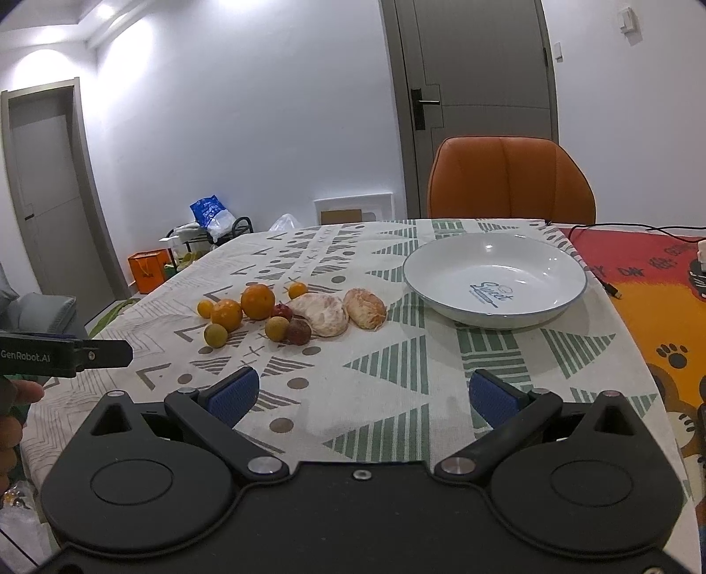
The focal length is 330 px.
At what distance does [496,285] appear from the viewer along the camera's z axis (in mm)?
368

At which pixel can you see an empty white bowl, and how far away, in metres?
(493, 304), 0.335 metres

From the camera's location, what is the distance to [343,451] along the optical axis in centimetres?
20.6

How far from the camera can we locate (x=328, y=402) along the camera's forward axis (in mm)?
250

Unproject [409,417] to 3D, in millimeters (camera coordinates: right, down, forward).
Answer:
(34, 92, 226)

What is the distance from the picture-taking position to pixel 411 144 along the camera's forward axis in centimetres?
164.7

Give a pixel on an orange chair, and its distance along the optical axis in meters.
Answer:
(512, 181), 0.807 meters

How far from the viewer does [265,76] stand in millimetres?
1581

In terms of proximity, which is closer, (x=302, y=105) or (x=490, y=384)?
(x=490, y=384)

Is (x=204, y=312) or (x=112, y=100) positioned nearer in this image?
(x=204, y=312)

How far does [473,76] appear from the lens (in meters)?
1.397

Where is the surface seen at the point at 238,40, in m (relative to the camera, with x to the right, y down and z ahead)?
(-0.760, -1.536, 1.473)

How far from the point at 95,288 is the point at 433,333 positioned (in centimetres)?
293.0

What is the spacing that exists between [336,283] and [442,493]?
38.6 centimetres

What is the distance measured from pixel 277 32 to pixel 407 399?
205.4cm

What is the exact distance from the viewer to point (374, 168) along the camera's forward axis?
1.750 meters

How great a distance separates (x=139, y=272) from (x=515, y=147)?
106.72 inches

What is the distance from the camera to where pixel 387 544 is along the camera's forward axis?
38mm
